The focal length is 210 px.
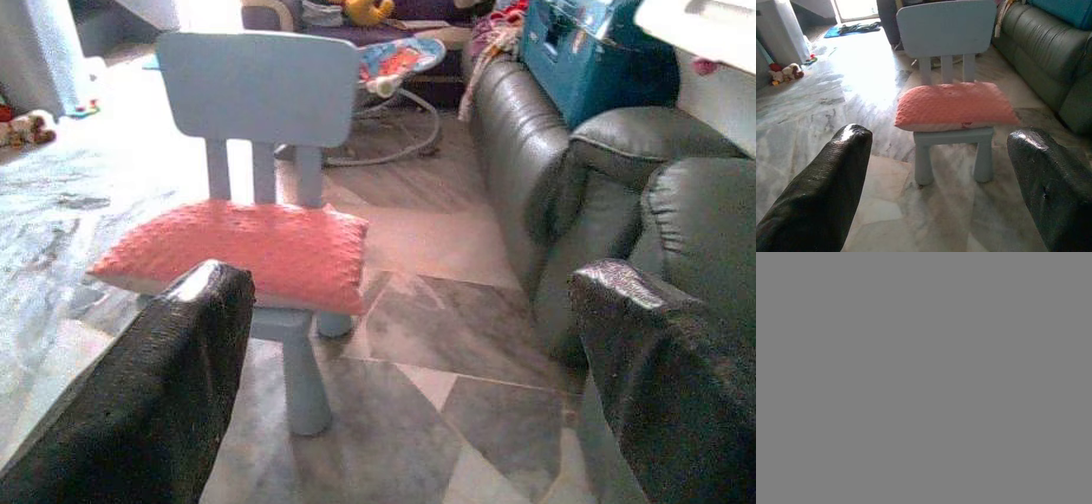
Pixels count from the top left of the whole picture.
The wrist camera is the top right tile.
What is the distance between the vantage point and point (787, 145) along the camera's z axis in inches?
47.22

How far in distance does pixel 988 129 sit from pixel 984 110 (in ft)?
0.24

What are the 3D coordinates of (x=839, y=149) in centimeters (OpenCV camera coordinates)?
(-3.1, 0.8, 7.5)

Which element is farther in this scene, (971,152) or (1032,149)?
(971,152)

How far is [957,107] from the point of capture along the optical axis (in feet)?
2.48

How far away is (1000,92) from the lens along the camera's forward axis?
0.82 m

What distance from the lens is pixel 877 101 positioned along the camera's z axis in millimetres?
1441

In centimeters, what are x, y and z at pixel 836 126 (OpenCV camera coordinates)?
(-55.0, -0.3, 128.6)

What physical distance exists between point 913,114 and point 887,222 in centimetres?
44.1

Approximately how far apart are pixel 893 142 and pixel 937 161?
273 mm

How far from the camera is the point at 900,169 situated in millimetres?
1015

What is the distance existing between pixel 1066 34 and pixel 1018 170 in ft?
3.69

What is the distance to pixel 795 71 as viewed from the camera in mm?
1785

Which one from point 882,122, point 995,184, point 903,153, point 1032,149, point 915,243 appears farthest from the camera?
point 882,122

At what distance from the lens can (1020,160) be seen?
9.1cm

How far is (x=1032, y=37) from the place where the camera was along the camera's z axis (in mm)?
1160

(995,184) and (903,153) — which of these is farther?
(903,153)
